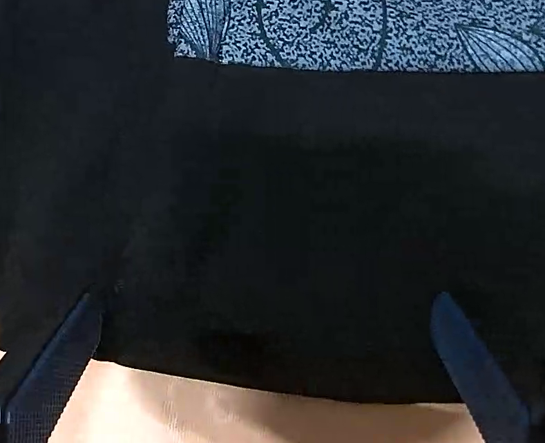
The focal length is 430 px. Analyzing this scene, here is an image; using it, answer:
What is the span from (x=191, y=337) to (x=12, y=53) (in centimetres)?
15.5

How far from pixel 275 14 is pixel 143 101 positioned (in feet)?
0.200

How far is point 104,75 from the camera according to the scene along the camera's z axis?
15.9 cm

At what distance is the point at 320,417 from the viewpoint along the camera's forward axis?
15.2 cm

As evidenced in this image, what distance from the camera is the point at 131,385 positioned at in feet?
0.585

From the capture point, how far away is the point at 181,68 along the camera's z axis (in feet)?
0.507

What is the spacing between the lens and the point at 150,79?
0.156 metres

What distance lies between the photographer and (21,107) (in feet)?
0.542

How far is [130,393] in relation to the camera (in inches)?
7.02

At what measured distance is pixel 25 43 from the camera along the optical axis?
165mm

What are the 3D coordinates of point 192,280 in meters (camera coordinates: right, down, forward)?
(-0.028, 0.021, 0.147)

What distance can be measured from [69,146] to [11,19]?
83 mm

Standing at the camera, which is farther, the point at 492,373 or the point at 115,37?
the point at 115,37

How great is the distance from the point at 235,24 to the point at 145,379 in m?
0.153

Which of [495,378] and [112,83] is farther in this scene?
[112,83]

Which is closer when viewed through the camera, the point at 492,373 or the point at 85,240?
the point at 492,373

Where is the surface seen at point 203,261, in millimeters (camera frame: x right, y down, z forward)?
(-24, 14, 146)

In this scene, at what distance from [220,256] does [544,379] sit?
107 millimetres

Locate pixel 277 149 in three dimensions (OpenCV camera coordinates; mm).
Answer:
(2, -24, 143)

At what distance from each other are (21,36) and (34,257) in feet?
0.344

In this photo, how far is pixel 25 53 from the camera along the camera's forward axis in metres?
0.166
